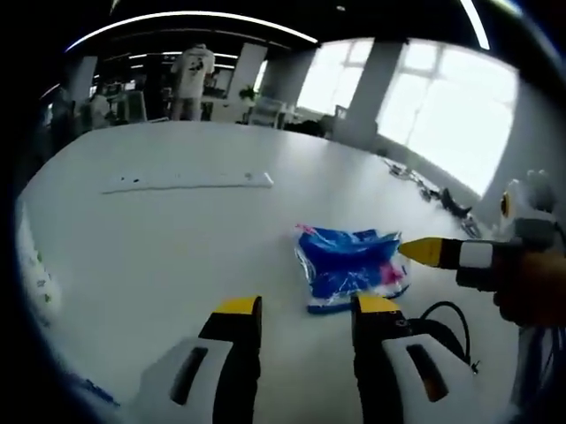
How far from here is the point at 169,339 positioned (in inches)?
3.31

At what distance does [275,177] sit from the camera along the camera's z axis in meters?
0.35

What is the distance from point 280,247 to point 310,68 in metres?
4.58

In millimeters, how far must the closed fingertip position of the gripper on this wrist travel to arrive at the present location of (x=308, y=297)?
39

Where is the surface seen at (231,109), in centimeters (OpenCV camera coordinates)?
(-107.3, -164.5, 239.7)

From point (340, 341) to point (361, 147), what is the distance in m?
1.34

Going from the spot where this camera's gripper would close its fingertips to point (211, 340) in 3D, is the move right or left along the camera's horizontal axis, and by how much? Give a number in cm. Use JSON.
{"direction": "left", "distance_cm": 3.6}

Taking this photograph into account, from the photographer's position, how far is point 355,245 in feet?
0.62

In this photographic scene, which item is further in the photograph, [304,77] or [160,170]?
[304,77]

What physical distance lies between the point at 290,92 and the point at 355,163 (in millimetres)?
4343

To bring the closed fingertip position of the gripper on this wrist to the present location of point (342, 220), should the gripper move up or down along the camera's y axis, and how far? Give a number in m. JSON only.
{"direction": "up", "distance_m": 0.045}

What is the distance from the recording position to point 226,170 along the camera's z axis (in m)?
0.32

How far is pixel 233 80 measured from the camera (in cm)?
382.2

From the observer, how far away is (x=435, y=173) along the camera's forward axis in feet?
5.53

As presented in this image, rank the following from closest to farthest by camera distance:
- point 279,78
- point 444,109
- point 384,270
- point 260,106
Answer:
1. point 384,270
2. point 444,109
3. point 260,106
4. point 279,78

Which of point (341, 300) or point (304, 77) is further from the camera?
point (304, 77)

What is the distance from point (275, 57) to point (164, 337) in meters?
6.58

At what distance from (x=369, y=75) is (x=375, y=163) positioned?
2455 mm

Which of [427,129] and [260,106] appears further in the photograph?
[260,106]

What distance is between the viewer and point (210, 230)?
18.6 centimetres

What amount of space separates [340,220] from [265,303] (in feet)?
0.61

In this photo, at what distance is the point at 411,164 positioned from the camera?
123.0 centimetres

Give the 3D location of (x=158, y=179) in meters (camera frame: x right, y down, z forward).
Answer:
(-0.225, -0.059, 0.229)

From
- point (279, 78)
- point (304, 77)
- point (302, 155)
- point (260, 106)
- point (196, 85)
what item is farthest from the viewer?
point (279, 78)

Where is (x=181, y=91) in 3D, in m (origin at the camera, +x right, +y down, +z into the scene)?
(-1.413, -1.488, 1.501)

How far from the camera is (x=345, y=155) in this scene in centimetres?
76.9

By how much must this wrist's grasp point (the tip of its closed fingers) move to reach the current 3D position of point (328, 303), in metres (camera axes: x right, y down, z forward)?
(0.026, 0.024, 0.024)
